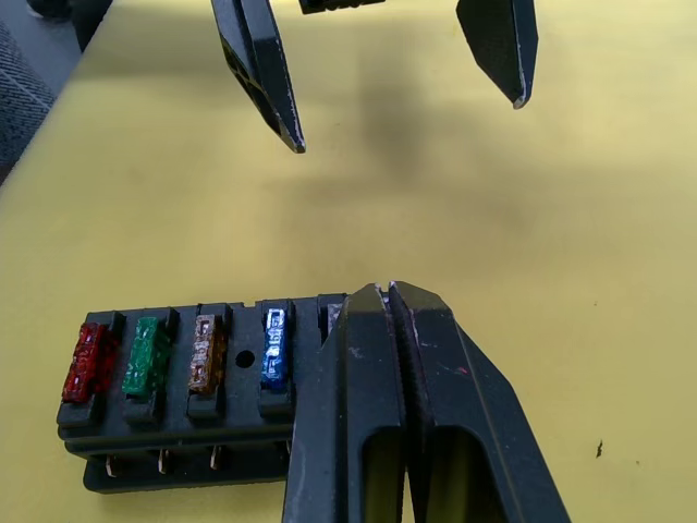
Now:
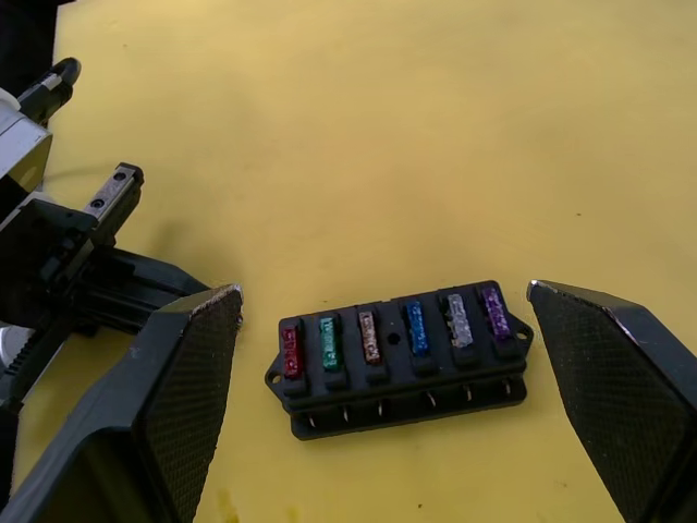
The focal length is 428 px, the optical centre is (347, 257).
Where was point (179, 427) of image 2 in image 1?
on the gripper
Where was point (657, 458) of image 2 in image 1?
on the gripper
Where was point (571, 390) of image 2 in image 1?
on the gripper
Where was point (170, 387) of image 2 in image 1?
on the gripper
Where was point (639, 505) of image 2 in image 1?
on the gripper
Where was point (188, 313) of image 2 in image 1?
on the gripper
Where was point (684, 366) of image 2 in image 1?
on the gripper
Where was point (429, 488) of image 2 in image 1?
out of view
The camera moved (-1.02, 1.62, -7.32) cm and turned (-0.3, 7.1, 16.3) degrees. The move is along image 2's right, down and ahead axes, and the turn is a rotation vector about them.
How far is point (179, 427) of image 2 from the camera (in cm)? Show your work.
Same point in image 1: it moves with the camera, so can't triangulate
Depth by eye ≈ 6.7 cm
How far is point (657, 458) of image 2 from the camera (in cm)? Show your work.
Same point in image 1: it moves with the camera, so can't triangulate
Depth by eye ≈ 6.2 cm
